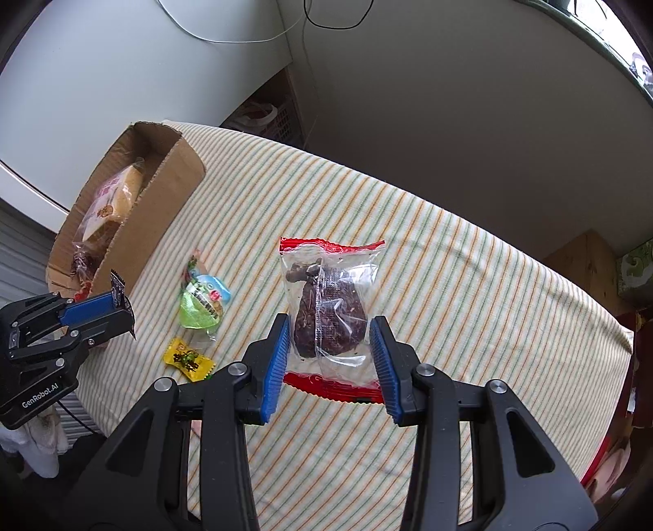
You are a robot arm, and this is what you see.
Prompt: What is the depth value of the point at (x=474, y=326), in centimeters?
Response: 17.6

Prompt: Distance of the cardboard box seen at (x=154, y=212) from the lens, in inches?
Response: 7.9

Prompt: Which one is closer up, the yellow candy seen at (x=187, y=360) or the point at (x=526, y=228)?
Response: yellow candy seen at (x=187, y=360)

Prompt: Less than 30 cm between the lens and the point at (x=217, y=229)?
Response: yes

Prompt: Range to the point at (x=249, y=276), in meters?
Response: 0.209

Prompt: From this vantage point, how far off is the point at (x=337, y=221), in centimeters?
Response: 21.6

